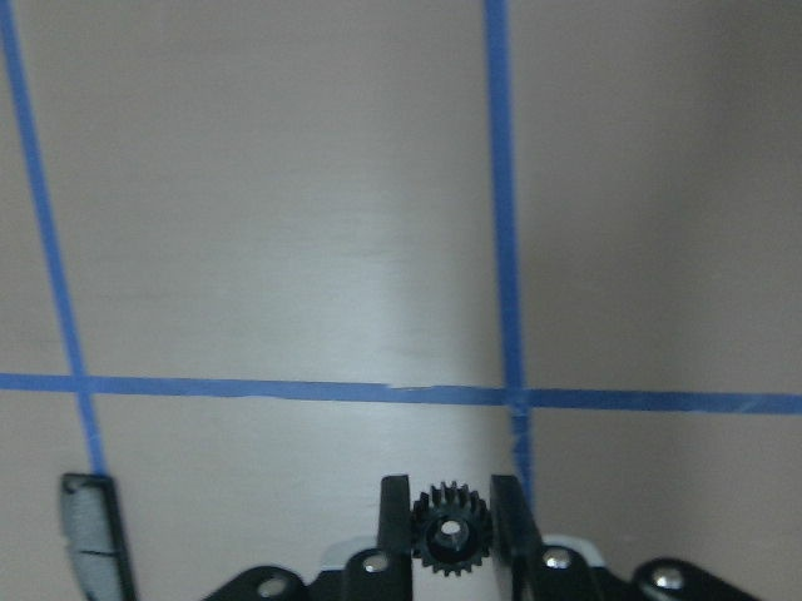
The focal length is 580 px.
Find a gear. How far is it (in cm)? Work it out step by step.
Position in the image: (453, 526)
Endpoints: (452, 483), (452, 571)
Apparent size = 571 - 483 = 88 px
Physical size ≈ 2.1 cm
Distance = focal length * physical size / apparent size = 580 * 2.1 / 88 = 13.8 cm
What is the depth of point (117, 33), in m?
0.281
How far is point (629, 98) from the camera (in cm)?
24.9
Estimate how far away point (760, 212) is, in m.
0.250
